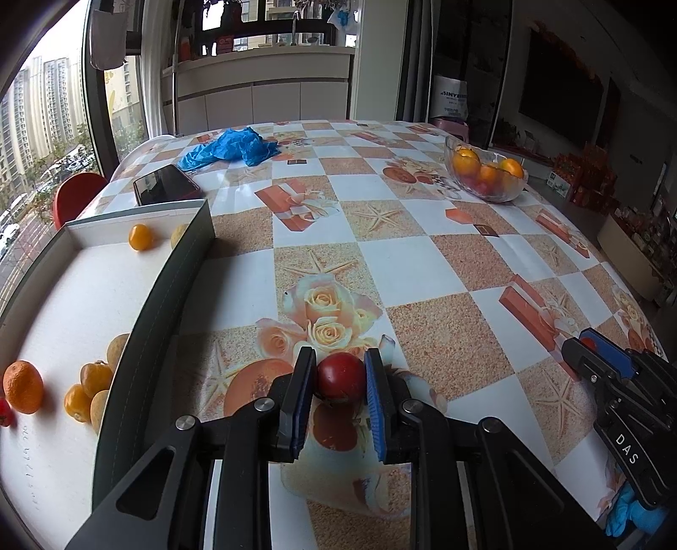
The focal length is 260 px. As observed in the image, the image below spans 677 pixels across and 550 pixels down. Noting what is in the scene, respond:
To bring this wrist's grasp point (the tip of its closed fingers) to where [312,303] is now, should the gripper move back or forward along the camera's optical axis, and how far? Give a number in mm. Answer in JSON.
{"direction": "forward", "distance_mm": 25}

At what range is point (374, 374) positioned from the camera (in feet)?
0.325

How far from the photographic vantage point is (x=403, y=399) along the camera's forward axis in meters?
0.086

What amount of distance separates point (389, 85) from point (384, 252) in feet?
5.029

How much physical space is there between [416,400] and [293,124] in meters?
0.597

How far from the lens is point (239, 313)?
14.7 cm

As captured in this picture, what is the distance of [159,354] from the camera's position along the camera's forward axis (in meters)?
0.116

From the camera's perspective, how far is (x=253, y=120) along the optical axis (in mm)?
1269

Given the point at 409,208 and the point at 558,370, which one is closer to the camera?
the point at 558,370

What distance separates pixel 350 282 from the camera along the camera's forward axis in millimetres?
169

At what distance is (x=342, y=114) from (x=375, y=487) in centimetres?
173.3

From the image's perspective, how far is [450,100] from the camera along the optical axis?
1261mm

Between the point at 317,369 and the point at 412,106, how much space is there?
1.700m

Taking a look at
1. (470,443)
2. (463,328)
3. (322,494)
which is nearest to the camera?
(470,443)

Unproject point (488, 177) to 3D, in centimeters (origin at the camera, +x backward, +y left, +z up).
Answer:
(-25.0, -17.3, 13.2)

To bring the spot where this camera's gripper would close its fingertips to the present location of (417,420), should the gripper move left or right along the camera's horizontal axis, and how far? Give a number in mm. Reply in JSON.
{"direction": "right", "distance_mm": 24}

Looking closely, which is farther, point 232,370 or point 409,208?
point 409,208

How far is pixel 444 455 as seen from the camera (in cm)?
5.6

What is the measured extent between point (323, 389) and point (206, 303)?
9.6 centimetres

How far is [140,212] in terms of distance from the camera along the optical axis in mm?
170

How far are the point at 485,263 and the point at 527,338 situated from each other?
0.075 meters

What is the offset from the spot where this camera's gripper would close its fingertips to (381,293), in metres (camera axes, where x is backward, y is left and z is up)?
(-0.034, -0.026, 0.032)

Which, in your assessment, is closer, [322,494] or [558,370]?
[322,494]

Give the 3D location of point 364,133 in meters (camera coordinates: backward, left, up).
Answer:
(-0.458, -0.047, 0.313)

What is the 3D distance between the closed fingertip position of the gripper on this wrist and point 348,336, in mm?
14

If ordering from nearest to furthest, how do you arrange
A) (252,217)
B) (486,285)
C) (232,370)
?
(232,370) → (486,285) → (252,217)

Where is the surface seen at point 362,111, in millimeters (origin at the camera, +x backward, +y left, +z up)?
(-1280, -123, 1048)
